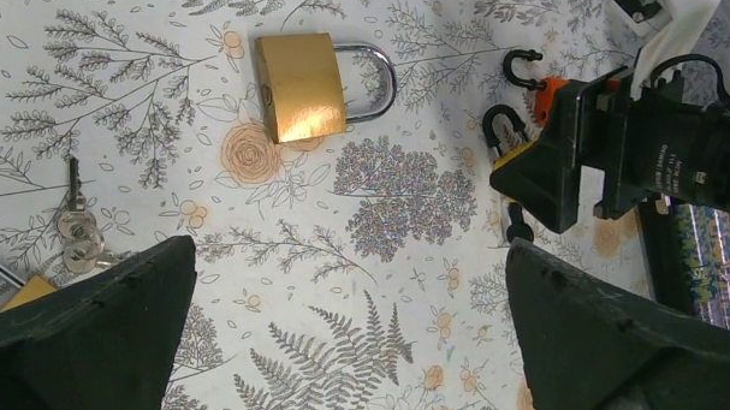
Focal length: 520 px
<question>To pick up the brass padlock at <304, 87>, how wide is it across?</question>
<answer>0.065m</answer>
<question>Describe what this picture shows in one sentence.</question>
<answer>A camera view past two dark gripper fingers shows a gold padlock, some keys, other smaller locks and a black device on a pale surface printed with ferns and flowers.</answer>
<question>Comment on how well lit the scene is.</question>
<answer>The scene is fairly evenly lit, with a bright reflection on shiny metal.</answer>
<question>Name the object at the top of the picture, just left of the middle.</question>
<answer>A gold padlock</answer>
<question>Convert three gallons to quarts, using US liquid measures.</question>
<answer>12 quarts</answer>
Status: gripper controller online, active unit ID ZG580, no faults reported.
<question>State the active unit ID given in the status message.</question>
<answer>The active unit ID is ZG580.</answer>
